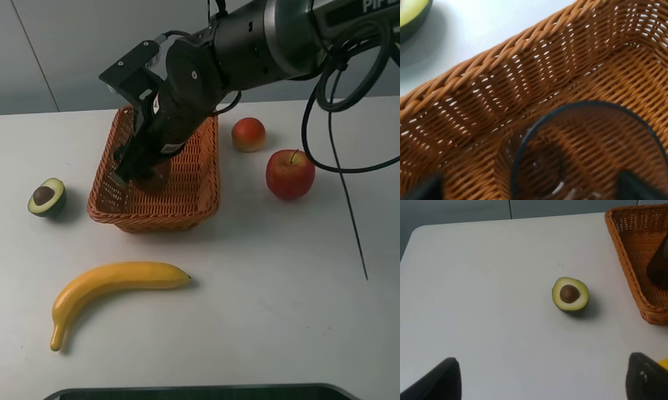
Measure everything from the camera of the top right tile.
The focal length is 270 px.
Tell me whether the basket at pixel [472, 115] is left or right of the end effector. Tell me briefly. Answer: From what I can see, left.
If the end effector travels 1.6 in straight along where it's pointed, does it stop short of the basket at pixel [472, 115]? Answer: Yes.
